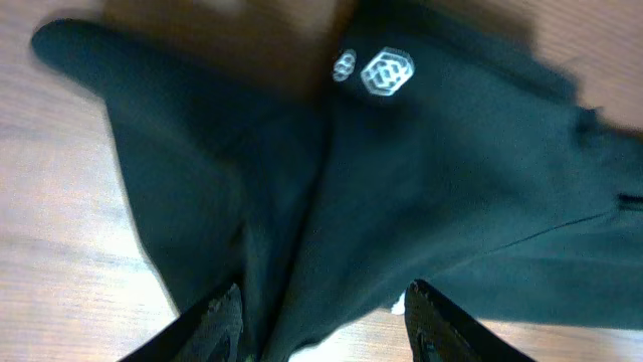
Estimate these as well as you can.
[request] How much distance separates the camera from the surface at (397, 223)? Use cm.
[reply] 18.5
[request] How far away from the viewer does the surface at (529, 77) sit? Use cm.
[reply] 17.7
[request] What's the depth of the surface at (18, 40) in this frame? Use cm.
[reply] 13.9
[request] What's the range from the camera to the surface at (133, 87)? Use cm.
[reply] 14.4
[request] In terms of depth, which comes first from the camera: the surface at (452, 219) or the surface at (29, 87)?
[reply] surface at (29, 87)
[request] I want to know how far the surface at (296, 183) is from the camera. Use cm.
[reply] 17.0
